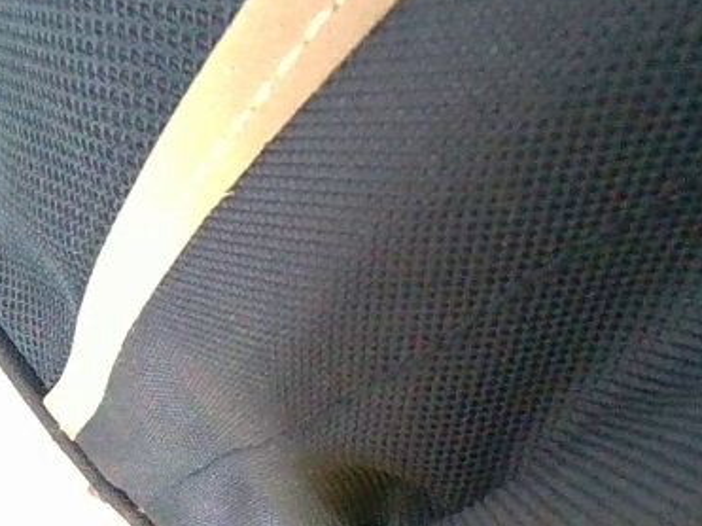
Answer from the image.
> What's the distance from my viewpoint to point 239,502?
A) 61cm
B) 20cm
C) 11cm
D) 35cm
C)
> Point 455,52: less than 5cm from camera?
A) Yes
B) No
B)
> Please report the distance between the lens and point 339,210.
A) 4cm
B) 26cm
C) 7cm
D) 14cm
C)
